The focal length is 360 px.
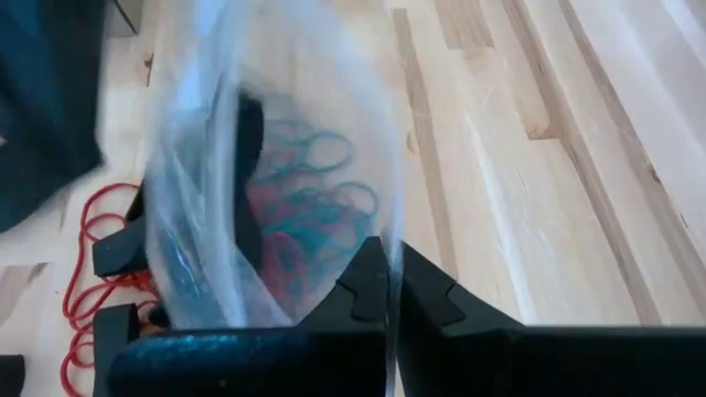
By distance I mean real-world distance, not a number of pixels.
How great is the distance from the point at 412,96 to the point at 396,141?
47 millimetres

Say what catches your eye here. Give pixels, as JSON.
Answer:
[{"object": "clear plastic bag", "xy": [277, 165]}]

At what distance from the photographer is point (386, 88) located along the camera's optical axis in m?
0.302

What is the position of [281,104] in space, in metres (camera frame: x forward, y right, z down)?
(0.295, -0.057, -0.077)

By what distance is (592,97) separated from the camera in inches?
11.70

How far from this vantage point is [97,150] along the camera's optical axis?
0.344ft

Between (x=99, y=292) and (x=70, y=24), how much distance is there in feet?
0.660

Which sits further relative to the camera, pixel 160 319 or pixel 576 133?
pixel 576 133

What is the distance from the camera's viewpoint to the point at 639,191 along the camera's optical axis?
0.261 metres

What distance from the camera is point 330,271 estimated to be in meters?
0.237

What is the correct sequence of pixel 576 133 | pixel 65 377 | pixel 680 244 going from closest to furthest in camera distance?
pixel 65 377
pixel 680 244
pixel 576 133

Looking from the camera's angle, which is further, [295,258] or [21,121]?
[295,258]

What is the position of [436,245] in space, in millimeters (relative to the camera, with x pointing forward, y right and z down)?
(247, 59, 33)

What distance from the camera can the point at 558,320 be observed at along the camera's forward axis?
0.741 ft

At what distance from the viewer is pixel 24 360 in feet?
0.715

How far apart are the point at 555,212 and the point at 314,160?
17.9cm

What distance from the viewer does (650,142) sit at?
0.278 meters

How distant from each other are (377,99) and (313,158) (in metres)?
0.076
